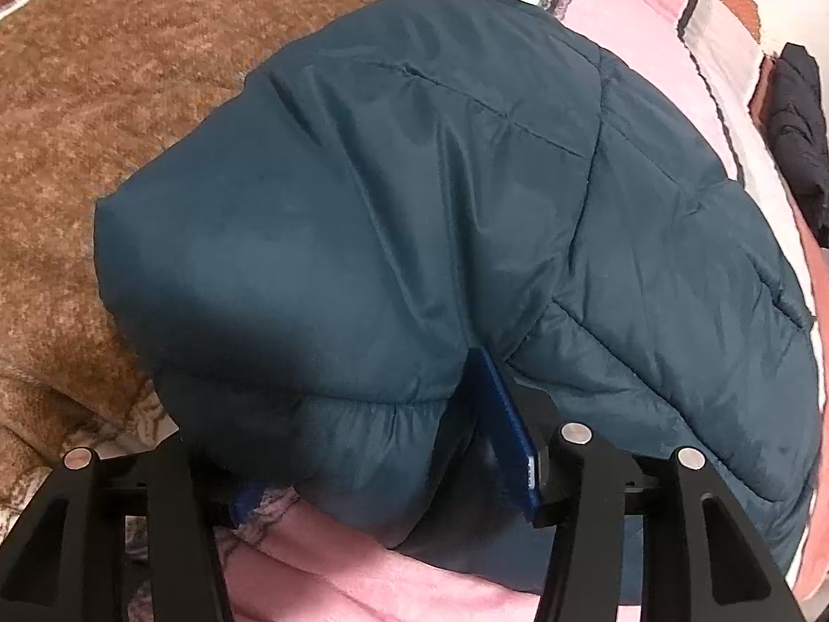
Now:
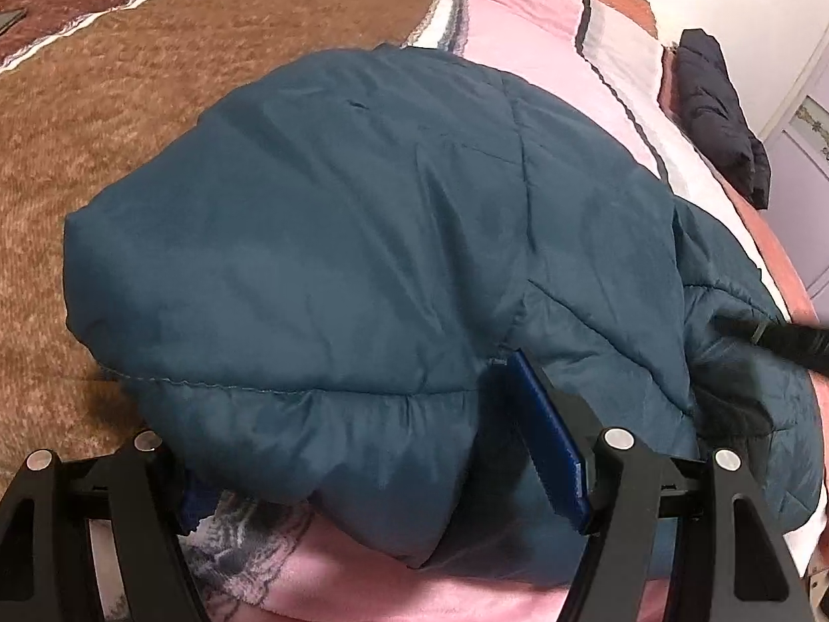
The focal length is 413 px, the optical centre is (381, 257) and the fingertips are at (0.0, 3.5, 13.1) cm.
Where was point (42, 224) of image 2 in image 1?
[99, 129]
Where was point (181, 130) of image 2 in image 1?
[259, 48]
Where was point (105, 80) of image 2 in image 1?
out of view
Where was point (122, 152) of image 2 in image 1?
[194, 62]
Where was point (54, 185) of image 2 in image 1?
[117, 90]
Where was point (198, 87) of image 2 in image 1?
[283, 4]
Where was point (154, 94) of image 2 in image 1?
[235, 5]
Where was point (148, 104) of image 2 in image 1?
[228, 15]
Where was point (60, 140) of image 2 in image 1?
[129, 43]
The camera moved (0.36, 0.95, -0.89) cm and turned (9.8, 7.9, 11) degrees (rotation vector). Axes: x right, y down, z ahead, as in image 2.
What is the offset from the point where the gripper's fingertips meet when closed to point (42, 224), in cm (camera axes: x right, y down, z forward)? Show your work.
Same point in image 1: (99, 129)
Lens distortion: too large to triangulate
Depth ≈ 15.2 cm
Right of the camera ≈ -16.7 cm
Down from the camera ≈ -1.6 cm
Offset = (right, down, depth) − fingertips = (-16.7, -1.6, 15.2) − (0.0, 3.5, 13.1) = (-16.7, -5.1, 2.1) cm
Would the fingertips close on that exact spot? no
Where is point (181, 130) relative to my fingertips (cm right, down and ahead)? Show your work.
Same point in image 1: (259, 48)
Lens distortion: too large to triangulate
Depth ≈ 21.7 cm
Right of the camera ≈ -11.9 cm
Down from the camera ≈ -7.6 cm
Offset = (right, down, depth) − fingertips = (-11.9, -7.6, 21.7) − (0.0, 3.5, 13.1) = (-11.9, -11.1, 8.6) cm
Would the fingertips close on that exact spot? no
